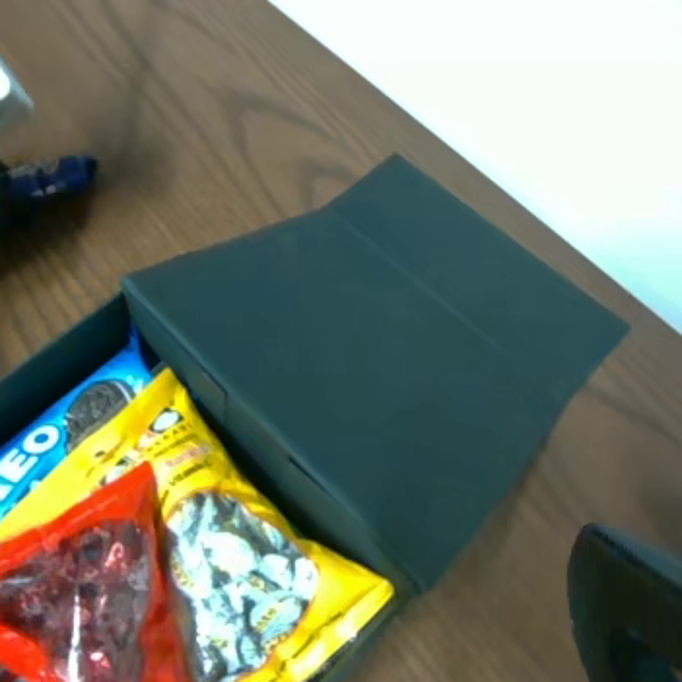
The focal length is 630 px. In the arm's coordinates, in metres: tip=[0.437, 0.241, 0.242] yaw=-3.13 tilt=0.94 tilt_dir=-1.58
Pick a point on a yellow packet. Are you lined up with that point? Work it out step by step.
Yellow packet: pixel (282, 601)
Where the gripper would land, going straight down: (242, 656)
Gap right in the picture: about 0.016 m
Gap up in the picture: about 0.021 m
Picture right, in the arm's axes = (cos(yaw), sin(yaw)) = (cos(-3.13), sin(-3.13)) = (-1.000, -0.012)
Picture up, in the arm's axes = (-sin(yaw), cos(yaw)) = (0.012, -1.000)
Move = gap right * picture right + gap up * picture up = 0.016 * (-1.000, -0.012) + 0.021 * (0.012, -1.000) = (-0.016, -0.021) m
Target = tip + move = (0.437, 0.241) + (-0.016, -0.021) = (0.421, 0.220) m
Distance to move = sqrt((-0.016)^2 + (-0.021)^2) = 0.026 m
Lined up (within 0.02 m)? 0.026 >= 0.02, so no
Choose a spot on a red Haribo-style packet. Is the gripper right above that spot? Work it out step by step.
Red Haribo-style packet: pixel (70, 620)
Where the gripper would land, going straight down: (242, 656)
Gap right in the picture: about -0.069 m
Gap up in the picture: about 0.010 m
Picture right, in the arm's axes = (cos(yaw), sin(yaw)) = (cos(-3.13), sin(-3.13)) = (-1.000, -0.012)
Picture up, in the arm's axes = (-sin(yaw), cos(yaw)) = (0.012, -1.000)
Move = gap right * picture right + gap up * picture up = -0.069 * (-1.000, -0.012) + 0.010 * (0.012, -1.000) = (0.069, -0.009) m
Target = tip + move = (0.437, 0.241) + (0.069, -0.009) = (0.506, 0.232) m
Distance to move = sqrt(0.069^2 + (-0.009)^2) = 0.070 m
Lined up (within 0.02 m)? 0.070 >= 0.02, so no
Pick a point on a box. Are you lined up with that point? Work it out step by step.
Box: pixel (381, 348)
Where the gripper would land, going straight down: (242, 656)
Gap right in the picture: about 0.075 m
Gap up in the picture: about 0.154 m
Picture right, in the arm's axes = (cos(yaw), sin(yaw)) = (cos(-3.13), sin(-3.13)) = (-1.000, -0.012)
Picture up, in the arm's axes = (-sin(yaw), cos(yaw)) = (0.012, -1.000)
Move = gap right * picture right + gap up * picture up = 0.075 * (-1.000, -0.012) + 0.154 * (0.012, -1.000) = (-0.073, -0.155) m
Target = tip + move = (0.437, 0.241) + (-0.073, -0.155) = (0.364, 0.086) m
Distance to move = sqrt((-0.073)^2 + (-0.155)^2) = 0.171 m
Lined up (within 0.02 m)? 0.171 >= 0.02, so no
